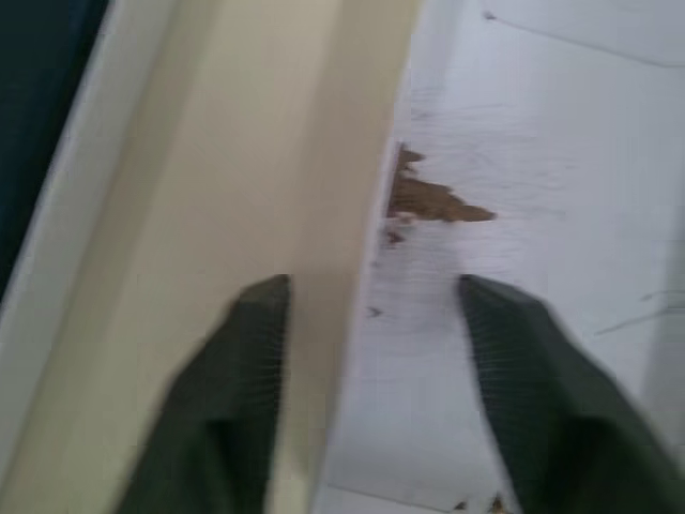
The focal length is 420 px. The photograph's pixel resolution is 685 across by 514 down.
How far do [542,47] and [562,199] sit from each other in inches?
1.77

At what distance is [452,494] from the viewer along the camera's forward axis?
0.104 metres

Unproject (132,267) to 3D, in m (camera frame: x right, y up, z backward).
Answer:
(-0.052, -0.003, -0.107)

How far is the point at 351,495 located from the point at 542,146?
10.5 cm

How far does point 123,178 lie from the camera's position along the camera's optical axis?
0.110 metres

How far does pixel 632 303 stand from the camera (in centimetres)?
11.5

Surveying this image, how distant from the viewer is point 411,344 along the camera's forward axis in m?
0.106

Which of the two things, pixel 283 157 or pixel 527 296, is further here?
pixel 283 157

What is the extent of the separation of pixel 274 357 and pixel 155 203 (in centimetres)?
5.6

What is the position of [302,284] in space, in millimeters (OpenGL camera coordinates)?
(-9, -7, -107)

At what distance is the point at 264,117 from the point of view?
114mm

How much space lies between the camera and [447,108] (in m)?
0.116

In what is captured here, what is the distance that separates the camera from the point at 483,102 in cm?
11.7

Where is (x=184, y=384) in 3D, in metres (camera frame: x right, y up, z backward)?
(-0.025, -0.021, -0.068)

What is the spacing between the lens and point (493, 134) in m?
0.117

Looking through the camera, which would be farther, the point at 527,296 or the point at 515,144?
the point at 515,144

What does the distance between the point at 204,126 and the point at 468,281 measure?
79 millimetres

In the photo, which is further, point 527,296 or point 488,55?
point 488,55

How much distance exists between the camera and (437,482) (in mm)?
104
